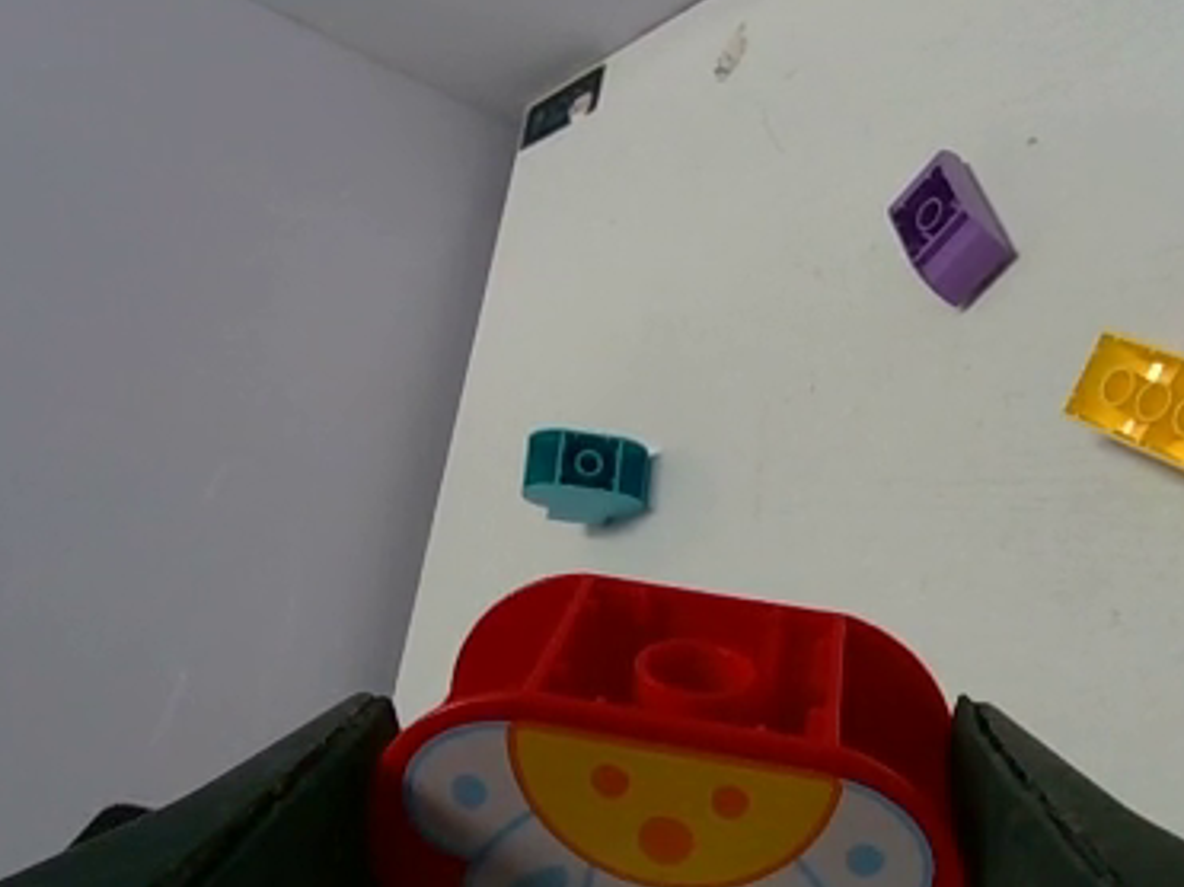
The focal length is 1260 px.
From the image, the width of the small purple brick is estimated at 38 millimeters.
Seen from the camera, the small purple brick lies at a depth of 484 millimeters.
